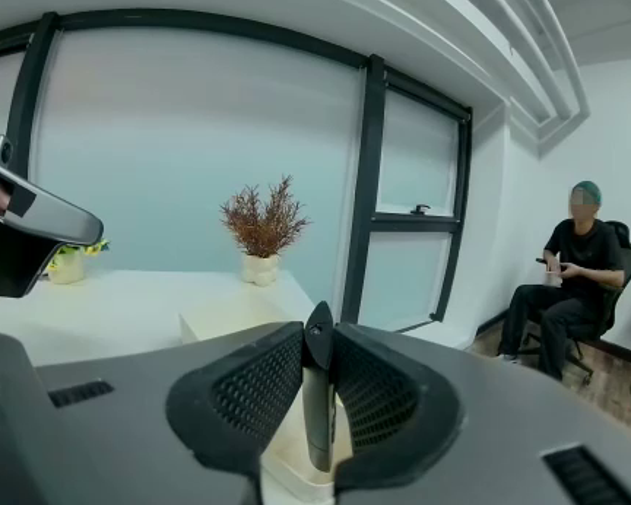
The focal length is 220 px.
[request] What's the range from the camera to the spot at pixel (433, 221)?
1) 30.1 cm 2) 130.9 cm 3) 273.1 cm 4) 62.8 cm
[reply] 2) 130.9 cm
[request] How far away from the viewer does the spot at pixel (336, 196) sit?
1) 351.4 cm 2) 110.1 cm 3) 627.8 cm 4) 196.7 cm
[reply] 2) 110.1 cm
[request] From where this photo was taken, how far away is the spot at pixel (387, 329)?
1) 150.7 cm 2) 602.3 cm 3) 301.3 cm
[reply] 1) 150.7 cm
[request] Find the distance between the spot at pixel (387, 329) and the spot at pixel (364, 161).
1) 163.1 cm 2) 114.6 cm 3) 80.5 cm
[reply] 2) 114.6 cm
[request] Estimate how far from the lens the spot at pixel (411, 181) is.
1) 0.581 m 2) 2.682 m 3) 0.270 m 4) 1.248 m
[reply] 4) 1.248 m
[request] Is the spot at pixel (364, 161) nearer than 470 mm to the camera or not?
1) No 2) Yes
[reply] 1) No
